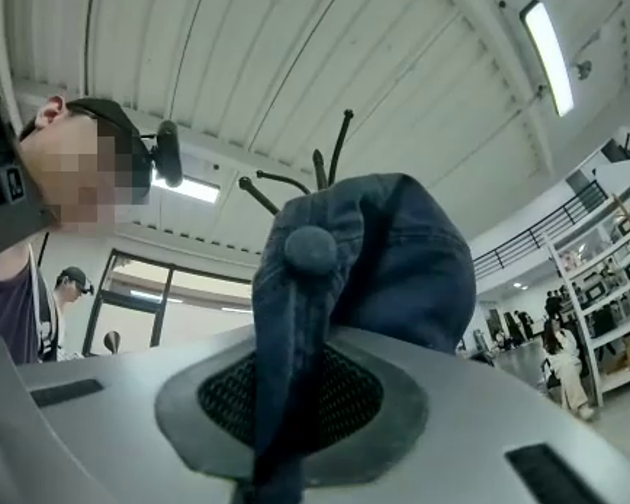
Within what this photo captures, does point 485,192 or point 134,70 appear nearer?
point 134,70

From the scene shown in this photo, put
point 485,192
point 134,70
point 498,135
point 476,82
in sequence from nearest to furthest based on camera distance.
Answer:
1. point 134,70
2. point 476,82
3. point 498,135
4. point 485,192

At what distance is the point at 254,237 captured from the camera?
300.8 centimetres

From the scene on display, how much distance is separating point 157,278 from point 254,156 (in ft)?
7.915

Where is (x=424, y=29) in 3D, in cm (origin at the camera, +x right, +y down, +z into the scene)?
(75.7, -140.9, 91.9)

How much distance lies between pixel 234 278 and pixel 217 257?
1.640 feet

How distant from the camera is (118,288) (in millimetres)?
2445

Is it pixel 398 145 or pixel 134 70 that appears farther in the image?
pixel 398 145

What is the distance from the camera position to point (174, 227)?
2.645 m

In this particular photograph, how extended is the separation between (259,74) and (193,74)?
1.532 ft

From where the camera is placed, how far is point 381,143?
1.760 meters

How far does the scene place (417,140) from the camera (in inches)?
68.53

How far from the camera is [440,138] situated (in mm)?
1726

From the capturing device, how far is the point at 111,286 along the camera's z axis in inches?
93.69

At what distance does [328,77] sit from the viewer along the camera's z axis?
1229 mm

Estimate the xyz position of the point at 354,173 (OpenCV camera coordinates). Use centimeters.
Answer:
(40.3, -76.9, 206.8)

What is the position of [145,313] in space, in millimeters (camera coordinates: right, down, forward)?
(-2275, 911, 2542)

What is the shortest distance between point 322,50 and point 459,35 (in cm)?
99.7

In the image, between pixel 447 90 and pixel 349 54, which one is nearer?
pixel 349 54

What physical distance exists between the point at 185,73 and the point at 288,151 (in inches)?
40.51

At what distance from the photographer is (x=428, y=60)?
1.107m

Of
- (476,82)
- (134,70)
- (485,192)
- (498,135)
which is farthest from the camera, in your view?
(485,192)

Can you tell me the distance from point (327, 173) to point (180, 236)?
2274 mm
